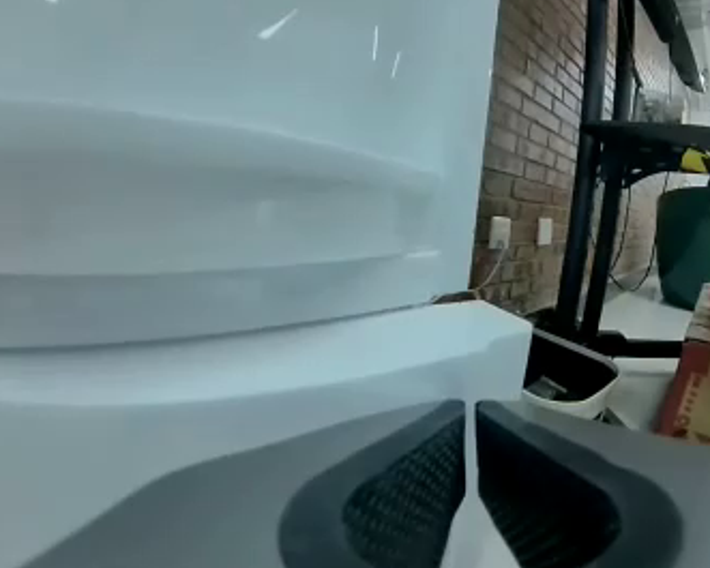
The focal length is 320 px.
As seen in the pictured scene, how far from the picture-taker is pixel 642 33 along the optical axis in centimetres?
48.2

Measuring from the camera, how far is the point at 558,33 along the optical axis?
2.434 ft

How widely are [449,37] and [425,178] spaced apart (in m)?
0.07

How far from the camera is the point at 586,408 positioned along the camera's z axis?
33.7cm

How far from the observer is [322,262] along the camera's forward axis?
0.12 m

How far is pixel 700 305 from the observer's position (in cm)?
40.3

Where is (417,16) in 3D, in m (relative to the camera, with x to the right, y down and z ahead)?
(0.021, -0.127, 0.123)

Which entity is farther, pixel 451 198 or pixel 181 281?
pixel 451 198

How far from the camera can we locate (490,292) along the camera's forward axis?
842 millimetres

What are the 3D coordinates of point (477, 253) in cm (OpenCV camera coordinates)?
(30.3, -7.2, 77.2)

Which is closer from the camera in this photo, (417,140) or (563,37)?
(417,140)

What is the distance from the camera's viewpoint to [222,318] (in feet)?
0.41

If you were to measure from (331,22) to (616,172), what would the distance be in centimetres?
83.0

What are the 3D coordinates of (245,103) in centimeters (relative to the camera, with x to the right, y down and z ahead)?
(-4.6, -6.7, 11.9)

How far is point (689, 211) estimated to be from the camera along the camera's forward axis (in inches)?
42.17

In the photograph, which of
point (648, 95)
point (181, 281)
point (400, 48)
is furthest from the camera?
point (648, 95)

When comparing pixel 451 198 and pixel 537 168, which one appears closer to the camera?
pixel 451 198

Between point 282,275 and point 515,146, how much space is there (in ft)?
2.86

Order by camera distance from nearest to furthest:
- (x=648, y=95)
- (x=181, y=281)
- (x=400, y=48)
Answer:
1. (x=181, y=281)
2. (x=400, y=48)
3. (x=648, y=95)

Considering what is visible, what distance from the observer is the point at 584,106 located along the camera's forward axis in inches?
19.37

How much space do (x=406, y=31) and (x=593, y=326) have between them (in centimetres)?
89.7

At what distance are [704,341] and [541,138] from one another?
31.23 inches

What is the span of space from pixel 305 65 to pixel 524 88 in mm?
900
